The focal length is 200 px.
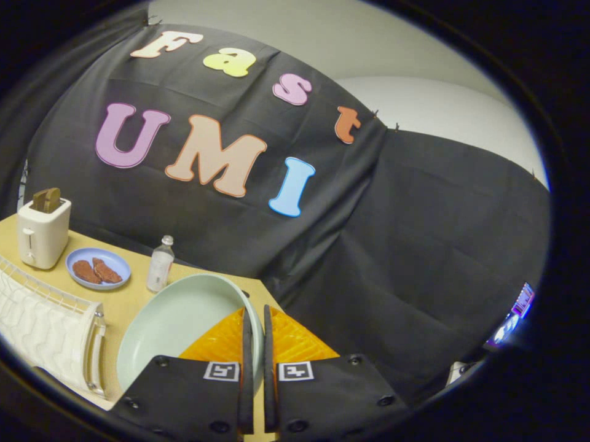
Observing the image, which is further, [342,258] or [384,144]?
[384,144]

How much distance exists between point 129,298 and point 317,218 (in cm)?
91.2

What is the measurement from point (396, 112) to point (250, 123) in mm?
1420

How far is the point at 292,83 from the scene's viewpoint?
2.856ft

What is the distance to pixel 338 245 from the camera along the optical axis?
1174 mm

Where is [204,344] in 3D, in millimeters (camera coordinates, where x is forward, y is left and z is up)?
(81, 46, -77)

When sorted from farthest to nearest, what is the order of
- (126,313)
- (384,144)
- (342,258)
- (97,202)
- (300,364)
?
(384,144)
(342,258)
(97,202)
(126,313)
(300,364)

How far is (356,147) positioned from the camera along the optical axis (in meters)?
1.16

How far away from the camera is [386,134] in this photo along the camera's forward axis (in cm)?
130.0

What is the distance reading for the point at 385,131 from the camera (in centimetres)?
129.9

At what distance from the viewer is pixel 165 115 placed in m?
0.59

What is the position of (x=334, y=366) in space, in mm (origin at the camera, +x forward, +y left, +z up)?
(62, -20, -69)

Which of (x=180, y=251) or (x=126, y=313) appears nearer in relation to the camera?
(x=126, y=313)

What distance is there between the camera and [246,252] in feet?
2.97

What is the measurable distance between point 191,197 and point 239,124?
0.43 metres

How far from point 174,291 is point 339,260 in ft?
3.38

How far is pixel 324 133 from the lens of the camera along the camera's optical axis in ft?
3.38

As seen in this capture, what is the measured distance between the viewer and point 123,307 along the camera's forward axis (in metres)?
0.32

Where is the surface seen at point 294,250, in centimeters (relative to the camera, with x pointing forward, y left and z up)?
(106.0, -0.1, -18.0)

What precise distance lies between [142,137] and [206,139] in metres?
0.28

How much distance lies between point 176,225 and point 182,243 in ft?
0.32

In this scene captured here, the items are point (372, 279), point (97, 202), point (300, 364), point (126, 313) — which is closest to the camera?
point (300, 364)

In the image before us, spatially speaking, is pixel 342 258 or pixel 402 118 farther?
pixel 402 118
